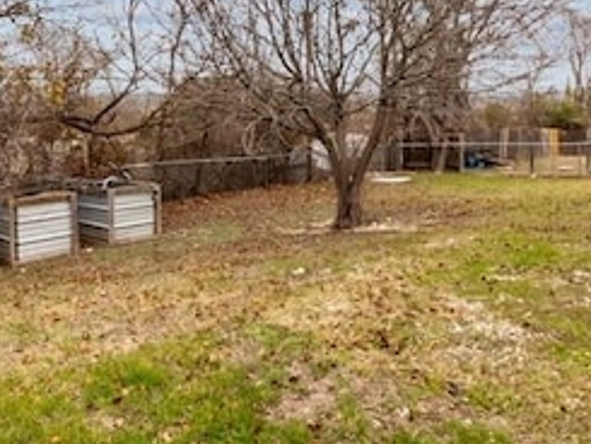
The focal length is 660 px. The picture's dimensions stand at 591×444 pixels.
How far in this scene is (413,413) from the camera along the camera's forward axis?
371cm

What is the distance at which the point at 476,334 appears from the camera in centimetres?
482

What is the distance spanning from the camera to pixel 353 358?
4.35 m

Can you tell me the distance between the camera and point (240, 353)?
447 cm

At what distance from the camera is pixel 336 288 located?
5.98 metres

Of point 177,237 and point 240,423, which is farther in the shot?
point 177,237

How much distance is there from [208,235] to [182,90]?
12.2ft

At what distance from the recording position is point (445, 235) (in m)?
8.58

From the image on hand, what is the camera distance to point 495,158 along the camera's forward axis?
20.6 metres

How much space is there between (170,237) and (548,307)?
6.63 meters

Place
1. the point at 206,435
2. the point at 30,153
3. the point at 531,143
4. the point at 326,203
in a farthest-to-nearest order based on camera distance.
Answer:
the point at 531,143 > the point at 326,203 > the point at 30,153 > the point at 206,435

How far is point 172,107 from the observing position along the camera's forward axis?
45.2 ft

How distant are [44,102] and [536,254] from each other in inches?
315

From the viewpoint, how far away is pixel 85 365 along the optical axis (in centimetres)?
442

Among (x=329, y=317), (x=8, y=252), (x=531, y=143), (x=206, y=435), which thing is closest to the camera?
(x=206, y=435)

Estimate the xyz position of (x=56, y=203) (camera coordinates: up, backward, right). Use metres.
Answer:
(0.29, -9.52, -3.55)

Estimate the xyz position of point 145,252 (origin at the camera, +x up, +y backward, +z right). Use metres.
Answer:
(-0.39, -9.45, -2.18)

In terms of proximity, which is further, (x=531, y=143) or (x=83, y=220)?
(x=531, y=143)

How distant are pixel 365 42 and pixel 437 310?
5.39m

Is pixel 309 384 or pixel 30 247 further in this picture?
pixel 30 247

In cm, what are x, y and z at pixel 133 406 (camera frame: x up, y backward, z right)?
(-101, -382, -92)

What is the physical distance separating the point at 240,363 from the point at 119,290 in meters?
2.74

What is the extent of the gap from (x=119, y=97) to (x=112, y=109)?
0.35 meters
